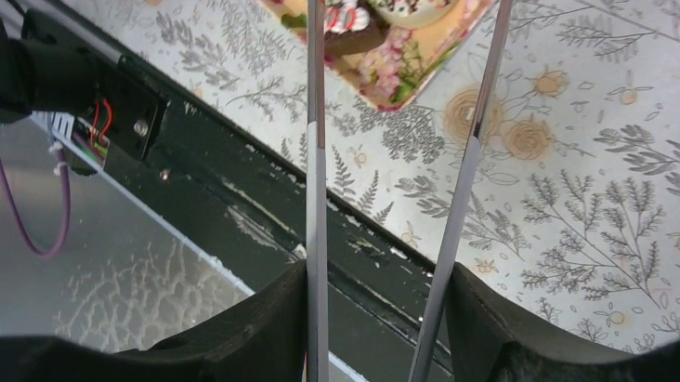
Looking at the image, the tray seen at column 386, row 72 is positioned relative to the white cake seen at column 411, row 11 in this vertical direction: down.
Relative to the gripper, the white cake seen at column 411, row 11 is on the right.
